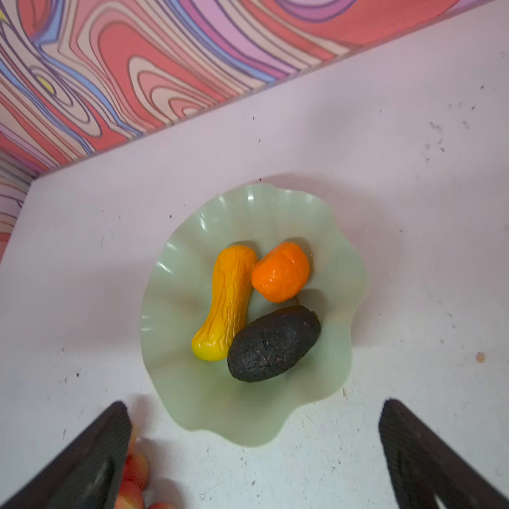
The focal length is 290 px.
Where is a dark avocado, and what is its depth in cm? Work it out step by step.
Position in the image: (276, 340)
Opposite edges: (228, 366), (319, 321)
Size in the image = √((319 - 228)² + (366 - 321)²) = 102 px
True size ≈ 9.2 cm
Distance = focal length · true size / size in the image = 290 · 9.2 / 102 = 26.2 cm
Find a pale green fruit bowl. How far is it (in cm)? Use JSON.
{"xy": [259, 216], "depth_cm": 32.2}
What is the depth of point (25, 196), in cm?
73.1
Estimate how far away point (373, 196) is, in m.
0.318
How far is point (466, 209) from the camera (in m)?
0.274
